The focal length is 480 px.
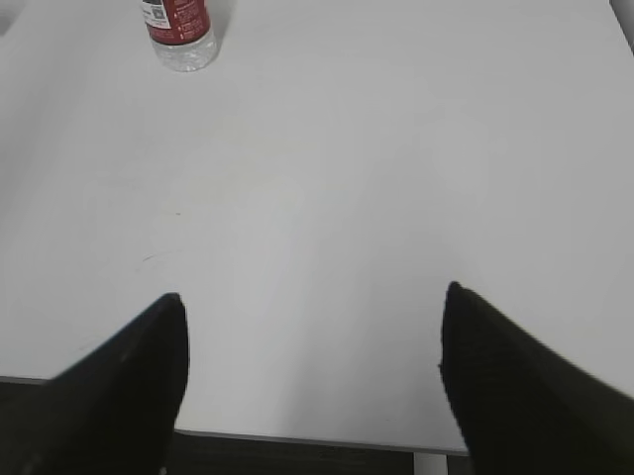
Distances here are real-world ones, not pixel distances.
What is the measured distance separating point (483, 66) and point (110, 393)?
506mm

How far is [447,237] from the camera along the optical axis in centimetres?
38.9

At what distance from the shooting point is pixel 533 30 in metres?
0.536

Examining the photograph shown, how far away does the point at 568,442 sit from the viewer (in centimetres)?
6.7

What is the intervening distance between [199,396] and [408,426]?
0.450ft

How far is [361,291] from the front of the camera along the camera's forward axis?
36.4 centimetres

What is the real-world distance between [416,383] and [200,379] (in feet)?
0.476

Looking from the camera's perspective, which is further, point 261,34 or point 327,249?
point 261,34

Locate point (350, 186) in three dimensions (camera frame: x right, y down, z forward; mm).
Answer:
(27, -29, 420)

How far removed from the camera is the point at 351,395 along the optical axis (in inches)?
12.68

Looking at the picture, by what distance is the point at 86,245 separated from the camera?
1.280ft

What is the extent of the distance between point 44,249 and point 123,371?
0.357 meters

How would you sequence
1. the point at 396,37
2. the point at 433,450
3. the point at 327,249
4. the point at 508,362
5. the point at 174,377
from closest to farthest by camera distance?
1. the point at 508,362
2. the point at 174,377
3. the point at 433,450
4. the point at 327,249
5. the point at 396,37

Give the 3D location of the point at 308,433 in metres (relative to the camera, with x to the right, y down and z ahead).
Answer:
(-0.007, 0.136, 0.310)

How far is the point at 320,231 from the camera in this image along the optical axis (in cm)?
39.4

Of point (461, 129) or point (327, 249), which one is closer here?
point (327, 249)

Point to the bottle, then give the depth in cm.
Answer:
(179, 33), 46.6 cm

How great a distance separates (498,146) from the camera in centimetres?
44.2
